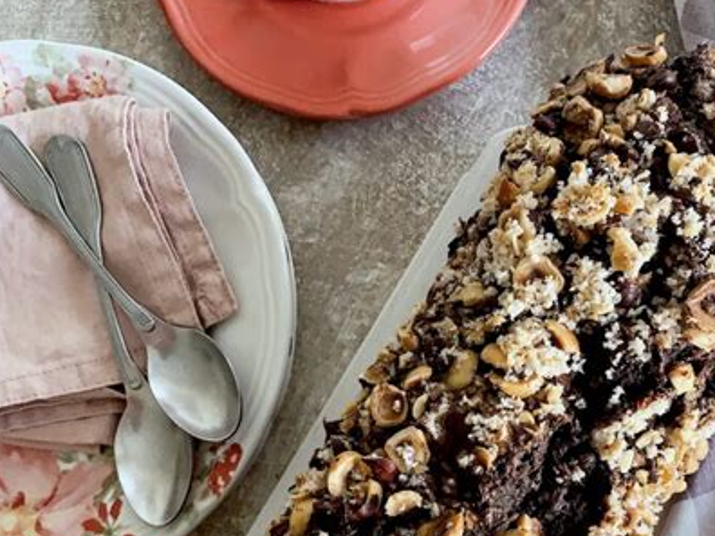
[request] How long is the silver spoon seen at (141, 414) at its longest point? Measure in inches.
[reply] 5.3
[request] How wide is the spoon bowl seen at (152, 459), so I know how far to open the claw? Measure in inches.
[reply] 1.0
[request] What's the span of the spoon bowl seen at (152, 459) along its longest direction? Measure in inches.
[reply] 1.9
